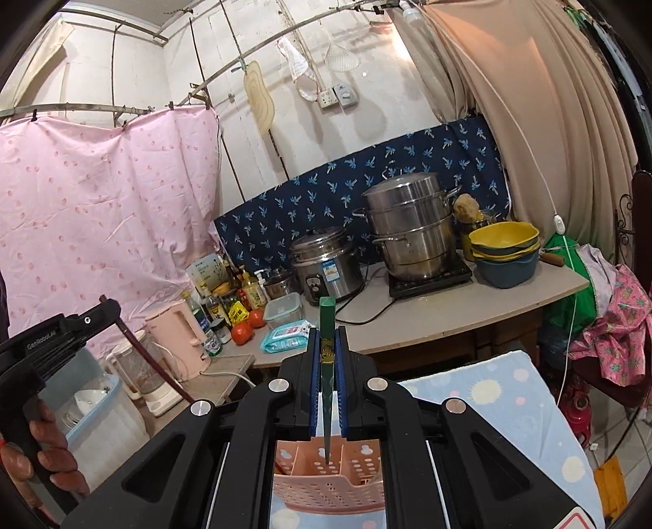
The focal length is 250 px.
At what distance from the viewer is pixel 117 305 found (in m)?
0.160

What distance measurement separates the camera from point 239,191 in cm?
129.0

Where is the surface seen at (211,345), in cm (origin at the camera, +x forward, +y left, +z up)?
(85.6, 43.7, -27.1)

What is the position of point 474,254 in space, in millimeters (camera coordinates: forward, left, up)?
(660, -436, 56)

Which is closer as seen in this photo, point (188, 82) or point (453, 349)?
point (453, 349)

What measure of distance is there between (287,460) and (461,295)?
0.639m

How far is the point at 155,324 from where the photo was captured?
25.26 inches

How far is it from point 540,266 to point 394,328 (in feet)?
1.817

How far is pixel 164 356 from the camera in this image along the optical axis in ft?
2.167

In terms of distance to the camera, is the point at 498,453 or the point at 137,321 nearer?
the point at 498,453

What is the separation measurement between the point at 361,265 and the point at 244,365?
0.732 metres

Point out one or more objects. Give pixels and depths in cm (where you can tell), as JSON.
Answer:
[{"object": "green chopstick", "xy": [327, 366]}, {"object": "blue spotted cloth", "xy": [509, 391], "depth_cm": 34.2}]

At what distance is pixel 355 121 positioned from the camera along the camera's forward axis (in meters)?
1.052

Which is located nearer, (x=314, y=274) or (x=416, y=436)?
(x=416, y=436)

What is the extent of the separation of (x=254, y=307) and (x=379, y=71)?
131.6cm

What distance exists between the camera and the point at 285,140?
1.149 meters

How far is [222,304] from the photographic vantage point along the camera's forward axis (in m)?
1.069

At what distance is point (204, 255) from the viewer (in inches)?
47.95
